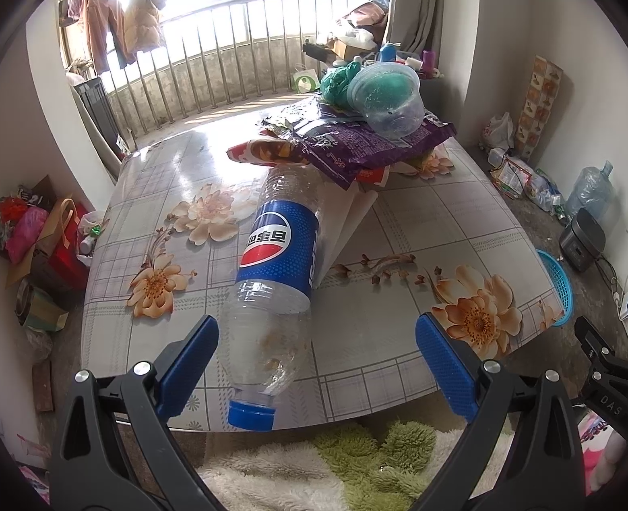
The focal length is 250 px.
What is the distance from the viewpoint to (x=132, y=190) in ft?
1.198

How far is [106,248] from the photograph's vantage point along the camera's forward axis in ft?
0.927

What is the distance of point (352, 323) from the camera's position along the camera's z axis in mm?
208

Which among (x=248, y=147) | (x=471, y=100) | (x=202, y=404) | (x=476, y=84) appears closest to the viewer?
(x=202, y=404)

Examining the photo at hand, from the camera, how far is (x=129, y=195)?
35.6 cm

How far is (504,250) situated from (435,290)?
122mm

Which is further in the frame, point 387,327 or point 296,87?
point 296,87

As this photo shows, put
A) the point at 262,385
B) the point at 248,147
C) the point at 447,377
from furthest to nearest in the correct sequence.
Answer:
the point at 248,147 > the point at 262,385 > the point at 447,377

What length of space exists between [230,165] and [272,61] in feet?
7.071

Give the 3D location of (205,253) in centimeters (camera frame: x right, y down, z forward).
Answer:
(-12.5, -0.2, 26.6)

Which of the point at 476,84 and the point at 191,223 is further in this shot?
the point at 476,84

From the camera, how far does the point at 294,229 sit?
7.67 inches

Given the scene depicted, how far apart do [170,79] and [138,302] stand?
237.5cm

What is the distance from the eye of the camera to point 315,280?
23.4cm

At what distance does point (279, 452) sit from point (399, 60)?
158.9 cm

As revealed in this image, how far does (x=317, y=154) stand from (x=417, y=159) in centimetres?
11.8

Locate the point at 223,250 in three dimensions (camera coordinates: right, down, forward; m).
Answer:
(-0.102, -0.005, 0.266)

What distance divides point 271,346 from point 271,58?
245.9cm

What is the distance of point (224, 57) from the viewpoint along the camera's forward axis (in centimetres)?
156.9

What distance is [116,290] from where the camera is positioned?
240mm

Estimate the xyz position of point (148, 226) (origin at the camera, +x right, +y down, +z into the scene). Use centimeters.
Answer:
(-24.2, -4.1, 30.2)

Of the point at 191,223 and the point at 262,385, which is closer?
the point at 262,385

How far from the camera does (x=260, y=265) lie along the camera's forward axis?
0.174 meters
